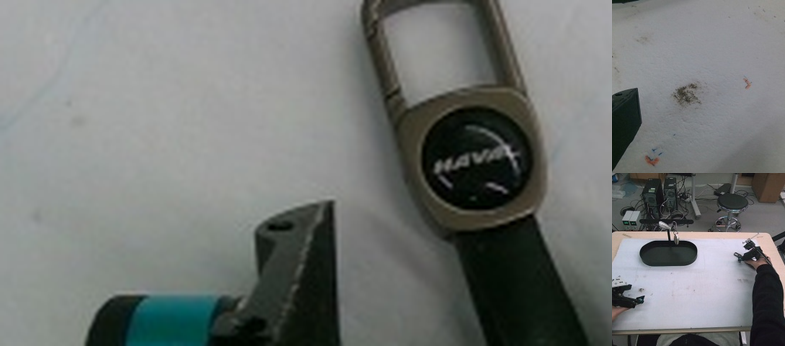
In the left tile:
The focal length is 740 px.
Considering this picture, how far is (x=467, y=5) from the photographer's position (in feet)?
0.38

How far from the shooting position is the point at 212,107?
0.384 feet

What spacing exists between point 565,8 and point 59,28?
8.0cm

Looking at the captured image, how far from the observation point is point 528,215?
0.327ft

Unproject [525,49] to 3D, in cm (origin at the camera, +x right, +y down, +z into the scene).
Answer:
(3.5, -2.0, 11.5)

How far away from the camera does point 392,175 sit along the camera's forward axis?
0.11 meters

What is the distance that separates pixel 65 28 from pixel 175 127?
24mm

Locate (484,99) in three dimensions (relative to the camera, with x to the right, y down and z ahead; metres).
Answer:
(0.026, -0.010, 0.105)

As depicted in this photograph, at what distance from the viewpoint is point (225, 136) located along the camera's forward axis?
116 mm

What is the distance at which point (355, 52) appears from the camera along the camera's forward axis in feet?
0.39

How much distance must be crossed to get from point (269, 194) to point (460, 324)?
0.112 feet

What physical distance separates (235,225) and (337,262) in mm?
16

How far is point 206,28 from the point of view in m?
0.12

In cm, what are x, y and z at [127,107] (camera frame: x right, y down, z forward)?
(-2.7, -1.0, 11.8)

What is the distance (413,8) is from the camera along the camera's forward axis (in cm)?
11.8

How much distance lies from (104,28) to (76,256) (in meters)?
0.04

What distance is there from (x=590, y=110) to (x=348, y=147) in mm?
38

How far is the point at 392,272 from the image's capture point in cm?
10.8
